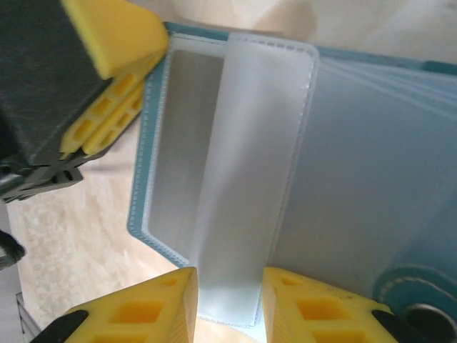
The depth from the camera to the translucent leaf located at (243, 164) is 0.09m.
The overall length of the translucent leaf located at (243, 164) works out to 0.10m.
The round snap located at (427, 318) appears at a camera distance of 0.07m.
